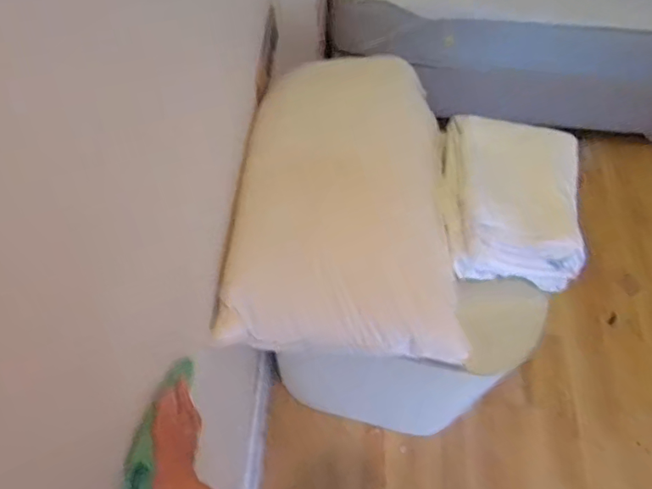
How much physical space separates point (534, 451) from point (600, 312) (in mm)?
454

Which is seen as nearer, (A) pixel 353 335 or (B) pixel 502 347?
(A) pixel 353 335

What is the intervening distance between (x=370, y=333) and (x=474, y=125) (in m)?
0.471

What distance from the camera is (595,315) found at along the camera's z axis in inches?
57.98

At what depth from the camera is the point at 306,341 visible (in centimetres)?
81.7

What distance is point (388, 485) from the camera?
1.272m

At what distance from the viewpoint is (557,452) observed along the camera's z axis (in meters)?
1.456

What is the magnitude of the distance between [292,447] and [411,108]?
0.848 metres

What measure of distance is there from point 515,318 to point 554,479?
73.7cm

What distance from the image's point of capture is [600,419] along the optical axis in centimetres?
139.9

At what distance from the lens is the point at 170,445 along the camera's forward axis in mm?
521

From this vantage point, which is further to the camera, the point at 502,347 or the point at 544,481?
the point at 544,481

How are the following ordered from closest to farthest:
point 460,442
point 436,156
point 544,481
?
point 436,156 → point 460,442 → point 544,481

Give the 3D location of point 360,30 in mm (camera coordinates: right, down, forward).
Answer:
(105, -643, 1557)

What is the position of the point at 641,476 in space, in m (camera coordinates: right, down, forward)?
(0.851, 0.628, 1.337)

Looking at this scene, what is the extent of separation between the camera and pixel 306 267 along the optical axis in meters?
0.807

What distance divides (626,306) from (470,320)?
2.315 ft

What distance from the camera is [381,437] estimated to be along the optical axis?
1.336 m

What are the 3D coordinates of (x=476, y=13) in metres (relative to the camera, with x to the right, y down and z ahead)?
(0.425, -0.653, 1.443)

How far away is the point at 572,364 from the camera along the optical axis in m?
1.411

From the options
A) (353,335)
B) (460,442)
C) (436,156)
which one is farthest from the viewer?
(460,442)

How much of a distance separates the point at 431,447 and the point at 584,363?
1.636ft

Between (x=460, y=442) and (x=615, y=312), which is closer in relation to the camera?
(x=460, y=442)
